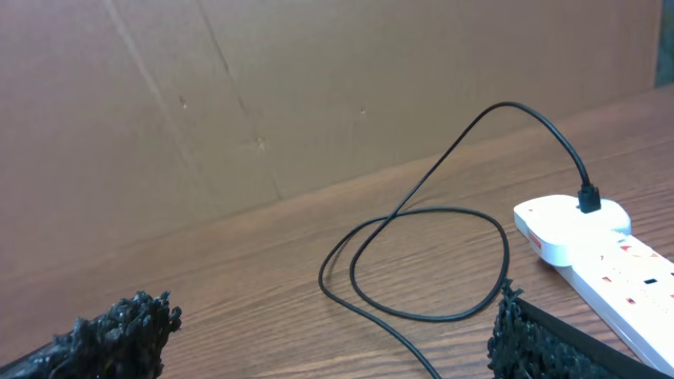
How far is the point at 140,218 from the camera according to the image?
698 mm

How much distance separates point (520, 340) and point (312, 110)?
54.6 cm

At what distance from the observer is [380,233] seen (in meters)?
0.456

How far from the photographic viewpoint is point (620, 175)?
0.394m

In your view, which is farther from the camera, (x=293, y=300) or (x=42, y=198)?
(x=42, y=198)

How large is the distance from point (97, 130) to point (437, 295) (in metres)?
0.644

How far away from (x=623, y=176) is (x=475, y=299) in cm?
24.9

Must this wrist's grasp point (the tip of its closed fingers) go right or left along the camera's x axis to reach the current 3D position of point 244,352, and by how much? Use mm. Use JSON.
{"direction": "left", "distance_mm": 91}

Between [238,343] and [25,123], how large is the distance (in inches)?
23.69

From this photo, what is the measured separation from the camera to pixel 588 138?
0.489 m

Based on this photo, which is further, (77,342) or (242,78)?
(242,78)

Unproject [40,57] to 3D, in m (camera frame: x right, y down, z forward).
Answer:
(-0.495, -0.221, 0.572)

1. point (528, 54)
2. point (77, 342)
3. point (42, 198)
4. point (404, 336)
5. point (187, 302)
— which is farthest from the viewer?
point (42, 198)

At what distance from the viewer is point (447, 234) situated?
0.408 metres

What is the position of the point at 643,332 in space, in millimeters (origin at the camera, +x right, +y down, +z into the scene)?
(200, 93, 219)

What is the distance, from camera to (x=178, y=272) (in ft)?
1.790

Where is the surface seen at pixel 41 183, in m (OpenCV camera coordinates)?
(-0.580, -0.008, 0.671)

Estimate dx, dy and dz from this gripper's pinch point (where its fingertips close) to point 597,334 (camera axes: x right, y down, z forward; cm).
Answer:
(19.4, 7.3, 15.4)

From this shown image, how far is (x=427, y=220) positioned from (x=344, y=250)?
114 mm

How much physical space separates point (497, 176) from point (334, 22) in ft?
1.113

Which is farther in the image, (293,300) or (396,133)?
(396,133)

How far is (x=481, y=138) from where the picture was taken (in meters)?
0.603

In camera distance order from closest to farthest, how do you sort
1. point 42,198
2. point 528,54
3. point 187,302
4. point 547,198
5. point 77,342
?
point 77,342, point 547,198, point 187,302, point 528,54, point 42,198

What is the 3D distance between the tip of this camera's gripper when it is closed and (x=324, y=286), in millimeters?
314

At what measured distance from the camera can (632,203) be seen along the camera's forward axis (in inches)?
13.75

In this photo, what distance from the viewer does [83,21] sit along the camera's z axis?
0.547m

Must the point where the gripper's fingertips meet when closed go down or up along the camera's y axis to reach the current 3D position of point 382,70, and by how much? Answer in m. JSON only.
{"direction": "up", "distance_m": 0.229}
